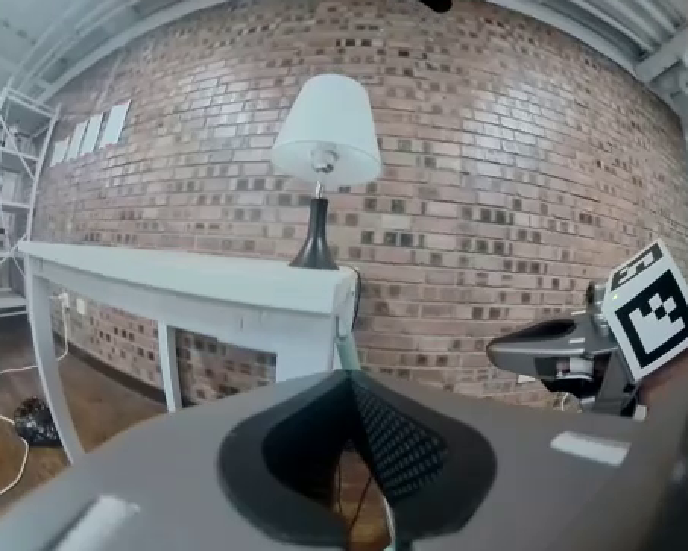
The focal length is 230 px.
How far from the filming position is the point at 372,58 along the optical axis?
0.740 metres

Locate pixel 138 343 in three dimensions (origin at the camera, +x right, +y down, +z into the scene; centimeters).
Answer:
(-100.1, 35.3, 88.8)

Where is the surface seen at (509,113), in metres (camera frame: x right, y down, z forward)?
(0.717, -0.688, 0.714)

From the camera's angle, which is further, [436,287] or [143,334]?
[143,334]

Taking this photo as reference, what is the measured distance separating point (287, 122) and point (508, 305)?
92.4cm

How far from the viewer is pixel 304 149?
37.0cm

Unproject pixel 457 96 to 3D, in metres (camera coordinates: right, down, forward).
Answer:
(0.475, -0.736, 0.727)

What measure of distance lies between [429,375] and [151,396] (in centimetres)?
131.2

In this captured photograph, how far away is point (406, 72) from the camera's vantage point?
0.735 meters

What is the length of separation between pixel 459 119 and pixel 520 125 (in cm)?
29.8

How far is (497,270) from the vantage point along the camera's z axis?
762 mm

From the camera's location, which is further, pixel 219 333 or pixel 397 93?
pixel 397 93

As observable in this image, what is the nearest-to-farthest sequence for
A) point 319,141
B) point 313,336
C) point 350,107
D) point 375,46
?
point 313,336, point 319,141, point 350,107, point 375,46

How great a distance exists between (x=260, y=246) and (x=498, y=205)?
918 mm

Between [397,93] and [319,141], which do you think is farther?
[397,93]

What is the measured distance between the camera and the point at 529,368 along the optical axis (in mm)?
164

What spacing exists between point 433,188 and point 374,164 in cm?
46.5

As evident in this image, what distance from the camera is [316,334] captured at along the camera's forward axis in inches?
7.96

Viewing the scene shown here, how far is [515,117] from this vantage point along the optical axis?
0.714 meters

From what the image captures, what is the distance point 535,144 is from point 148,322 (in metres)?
1.910

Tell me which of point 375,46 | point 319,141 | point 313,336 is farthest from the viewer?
point 375,46

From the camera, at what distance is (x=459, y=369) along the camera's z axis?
2.586ft

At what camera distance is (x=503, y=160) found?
2.406 feet
